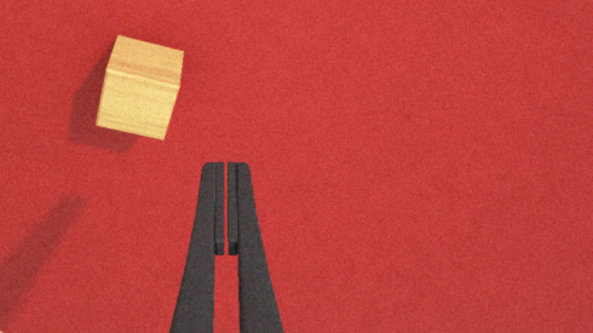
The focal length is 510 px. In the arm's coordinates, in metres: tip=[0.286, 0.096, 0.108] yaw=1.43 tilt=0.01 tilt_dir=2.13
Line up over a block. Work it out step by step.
Block: pixel (139, 87)
Going straight down, the gripper lands at: (224, 17)
Gap right in the picture ≈ -0.033 m
Gap up in the picture ≈ -0.016 m
Picture right, in the arm's axes = (cos(yaw), sin(yaw)) = (cos(1.43), sin(1.43)) = (0.140, 0.990)
Picture up, in the arm's axes = (-sin(yaw), cos(yaw)) = (-0.990, 0.140)
Move = gap right * picture right + gap up * picture up = -0.033 * (0.140, 0.990) + (-0.016) * (-0.990, 0.140) = (0.011, -0.035) m
New position = tip + move = (0.286, 0.096) + (0.011, -0.035) = (0.297, 0.061) m
Distance to move = sqrt(0.011^2 + (-0.035)^2) = 0.037 m
Already lined up (within 0.02 m)? 0.037 >= 0.02, so no
